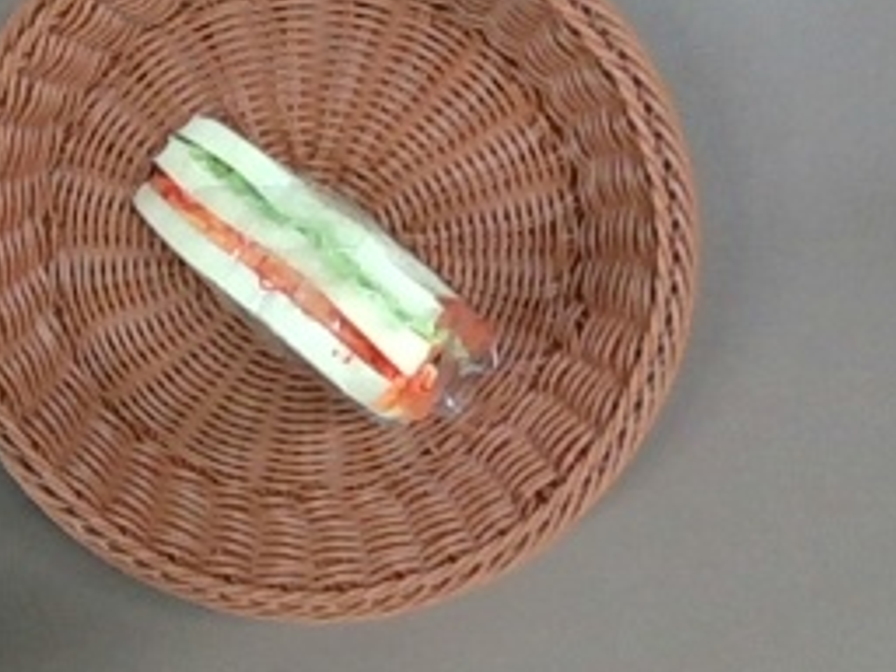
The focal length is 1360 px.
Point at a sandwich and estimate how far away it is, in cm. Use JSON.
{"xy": [313, 267], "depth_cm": 47.6}
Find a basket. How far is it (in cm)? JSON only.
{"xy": [68, 397], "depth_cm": 56.9}
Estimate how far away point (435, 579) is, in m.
0.553
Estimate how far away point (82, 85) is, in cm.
54.2
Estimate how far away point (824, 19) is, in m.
0.548
